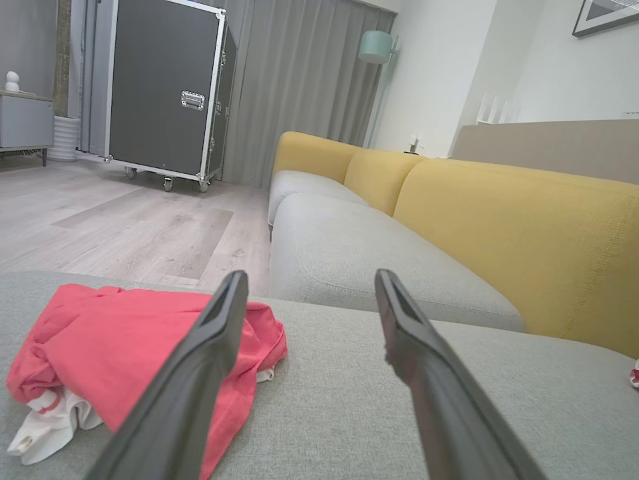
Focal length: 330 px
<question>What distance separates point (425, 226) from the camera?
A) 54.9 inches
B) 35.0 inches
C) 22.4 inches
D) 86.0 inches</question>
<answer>A) 54.9 inches</answer>
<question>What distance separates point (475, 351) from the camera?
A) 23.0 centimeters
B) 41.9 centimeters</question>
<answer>B) 41.9 centimeters</answer>
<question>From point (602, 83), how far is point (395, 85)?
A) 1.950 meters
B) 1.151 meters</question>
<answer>A) 1.950 meters</answer>
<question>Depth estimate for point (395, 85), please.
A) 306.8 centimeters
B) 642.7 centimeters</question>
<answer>A) 306.8 centimeters</answer>
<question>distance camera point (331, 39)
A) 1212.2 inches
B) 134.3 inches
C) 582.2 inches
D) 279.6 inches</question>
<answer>B) 134.3 inches</answer>
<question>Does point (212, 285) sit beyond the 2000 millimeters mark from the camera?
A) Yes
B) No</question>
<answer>B) No</answer>
